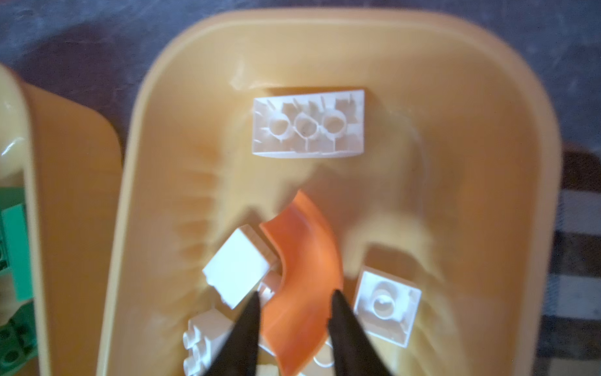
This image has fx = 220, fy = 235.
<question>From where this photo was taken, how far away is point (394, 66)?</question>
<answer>95mm</answer>
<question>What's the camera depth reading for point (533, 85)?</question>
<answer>72mm</answer>
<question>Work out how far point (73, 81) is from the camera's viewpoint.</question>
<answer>192mm</answer>
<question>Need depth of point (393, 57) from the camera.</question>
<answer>91mm</answer>
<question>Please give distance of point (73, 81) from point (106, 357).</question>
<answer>223mm</answer>
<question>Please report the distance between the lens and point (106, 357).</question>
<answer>102mm</answer>
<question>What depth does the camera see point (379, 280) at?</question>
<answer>130mm</answer>
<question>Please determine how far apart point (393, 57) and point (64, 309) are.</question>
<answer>206mm</answer>
